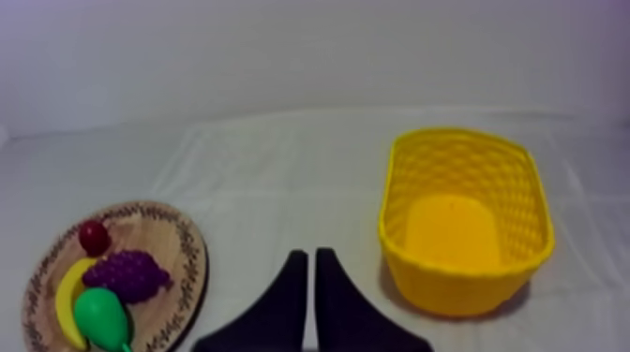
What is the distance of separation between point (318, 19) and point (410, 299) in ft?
1.541

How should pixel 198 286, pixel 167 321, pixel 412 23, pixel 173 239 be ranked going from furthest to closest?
pixel 412 23 > pixel 173 239 > pixel 198 286 > pixel 167 321

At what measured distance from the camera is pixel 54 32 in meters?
0.585

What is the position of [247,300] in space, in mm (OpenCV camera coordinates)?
(-87, 139, 388)

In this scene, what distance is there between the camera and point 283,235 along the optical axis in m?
0.462

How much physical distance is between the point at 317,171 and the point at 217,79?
28.3 centimetres

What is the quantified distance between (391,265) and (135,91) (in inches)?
24.67

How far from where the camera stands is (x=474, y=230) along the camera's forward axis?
1.457ft

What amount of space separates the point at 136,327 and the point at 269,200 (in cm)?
25.2

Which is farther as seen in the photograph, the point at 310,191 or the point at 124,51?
the point at 124,51

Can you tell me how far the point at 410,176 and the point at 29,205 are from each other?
688 millimetres

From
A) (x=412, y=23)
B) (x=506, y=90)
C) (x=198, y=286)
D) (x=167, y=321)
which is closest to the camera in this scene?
(x=167, y=321)

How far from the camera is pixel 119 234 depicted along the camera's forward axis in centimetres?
47.2

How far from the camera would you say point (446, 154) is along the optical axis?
46.0 centimetres

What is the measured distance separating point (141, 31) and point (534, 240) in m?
0.724

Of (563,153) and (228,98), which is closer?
(563,153)

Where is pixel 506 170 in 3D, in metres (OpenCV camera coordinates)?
(0.236, -0.009, 0.434)

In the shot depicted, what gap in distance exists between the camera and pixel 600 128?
0.608m

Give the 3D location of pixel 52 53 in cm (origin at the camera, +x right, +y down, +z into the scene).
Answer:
(-61.1, -27.8, 61.5)

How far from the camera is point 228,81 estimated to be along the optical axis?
2.168 ft

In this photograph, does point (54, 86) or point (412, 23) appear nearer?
point (412, 23)

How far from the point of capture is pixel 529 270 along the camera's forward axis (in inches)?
11.07

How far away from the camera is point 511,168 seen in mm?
427
